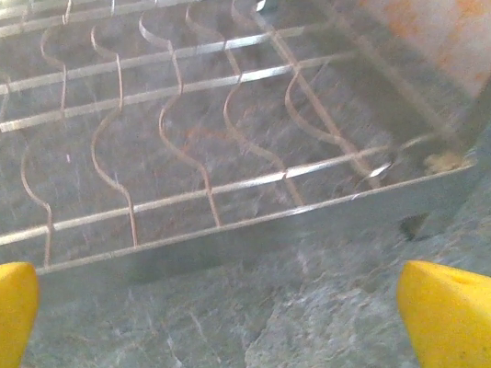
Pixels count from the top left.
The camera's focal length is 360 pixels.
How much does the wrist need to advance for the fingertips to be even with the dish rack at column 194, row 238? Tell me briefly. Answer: Roughly 2.8 centimetres ahead of the tips.
